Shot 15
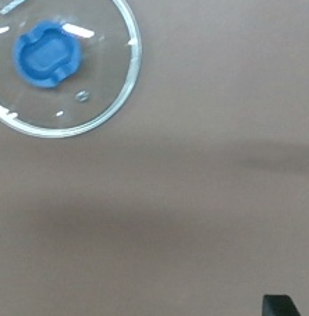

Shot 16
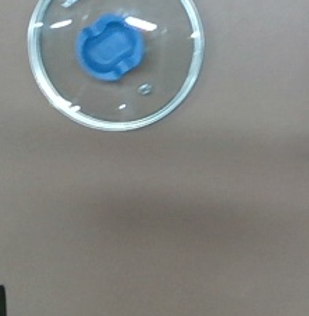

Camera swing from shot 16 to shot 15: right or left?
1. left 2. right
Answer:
2
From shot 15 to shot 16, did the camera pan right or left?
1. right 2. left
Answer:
2
